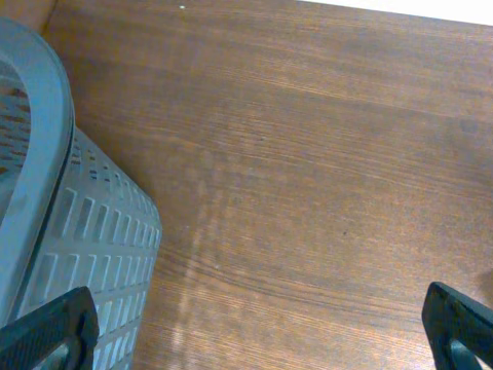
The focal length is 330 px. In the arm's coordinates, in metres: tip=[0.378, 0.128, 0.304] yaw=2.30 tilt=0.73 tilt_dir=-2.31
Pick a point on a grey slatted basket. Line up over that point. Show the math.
Grey slatted basket: at (47, 221)
Spot straight below the gripper: (283, 285)
Offset right in the picture ≈ -0.102 m
Offset up in the picture ≈ 0.031 m
Picture right, in the arm's axes = (cos(yaw), sin(yaw)) = (cos(2.30), sin(2.30)) = (-0.666, 0.746)
Picture up, in the arm's axes = (-sin(yaw), cos(yaw)) = (-0.746, -0.666)
Move = offset right · picture right + offset up · picture up = -0.102 · (-0.666, 0.746) + 0.031 · (-0.746, -0.666) = (0.045, -0.097) m
Target = tip + move = (0.378, 0.128) + (0.045, -0.097) = (0.423, 0.031) m
Length of the move = √(0.045² + (-0.097)²) = 0.107 m
Lined up to begin with (within 0.02 m)? 0.107 ≥ 0.02, so no
